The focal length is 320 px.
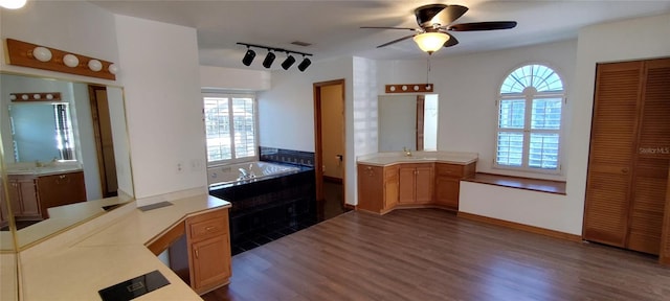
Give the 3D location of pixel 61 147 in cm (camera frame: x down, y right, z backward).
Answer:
(-2, -178, -206)

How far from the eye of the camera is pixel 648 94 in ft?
10.4

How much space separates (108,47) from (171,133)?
2.76ft

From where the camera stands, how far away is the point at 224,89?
5.91 meters

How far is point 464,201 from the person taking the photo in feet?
15.0

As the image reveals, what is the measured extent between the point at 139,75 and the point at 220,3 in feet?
3.26

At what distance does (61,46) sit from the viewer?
2029 mm

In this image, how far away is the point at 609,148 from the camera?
3.40 metres

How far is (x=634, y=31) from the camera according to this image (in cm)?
312

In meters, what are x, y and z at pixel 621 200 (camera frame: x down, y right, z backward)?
(0.53, 3.05, -3.38)

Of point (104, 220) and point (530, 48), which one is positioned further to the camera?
point (530, 48)

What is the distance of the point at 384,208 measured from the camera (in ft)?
15.8

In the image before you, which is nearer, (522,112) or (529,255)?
(529,255)

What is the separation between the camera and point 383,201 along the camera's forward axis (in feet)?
15.7

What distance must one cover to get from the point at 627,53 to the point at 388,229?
10.4 ft

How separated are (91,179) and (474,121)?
4.81m

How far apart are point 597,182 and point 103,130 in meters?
4.83

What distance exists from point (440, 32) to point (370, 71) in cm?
266

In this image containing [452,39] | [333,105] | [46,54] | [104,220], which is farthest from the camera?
[333,105]

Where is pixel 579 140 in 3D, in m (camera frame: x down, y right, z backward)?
(-0.11, 2.72, -3.54)

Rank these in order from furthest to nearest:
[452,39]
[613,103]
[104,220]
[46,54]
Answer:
[613,103] → [452,39] → [104,220] → [46,54]

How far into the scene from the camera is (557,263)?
3.17 metres

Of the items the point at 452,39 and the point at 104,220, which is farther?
the point at 452,39
